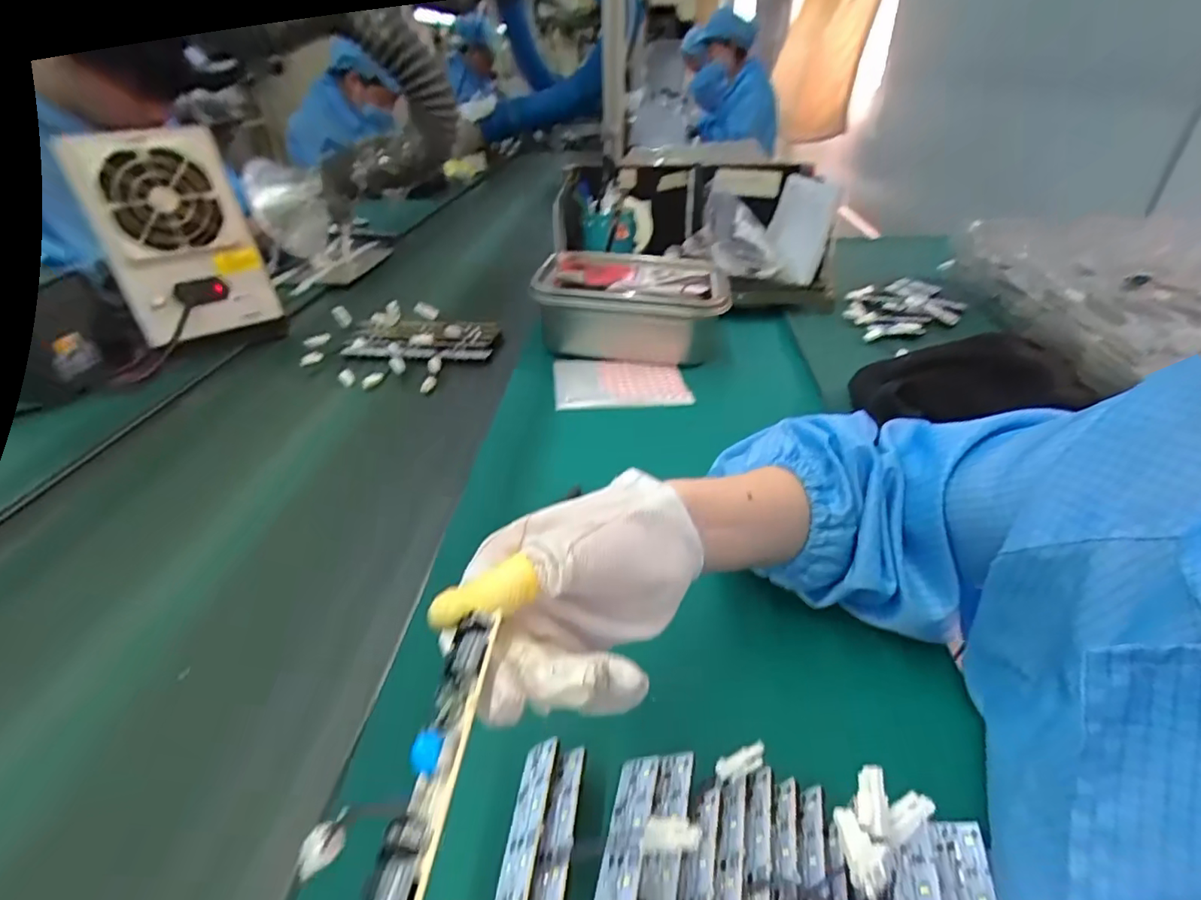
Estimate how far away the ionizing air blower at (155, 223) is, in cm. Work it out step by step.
Opposite edges: (128, 130), (213, 335)
Actual size: about 28.3 cm
Apparent size = sqrt((213 - 128)^2 + (335 - 130)^2) = 222 px
Focal length: about 560 px
Depth = focal length * actual size / apparent size = 560 * 28.3 / 222 = 71.4 cm
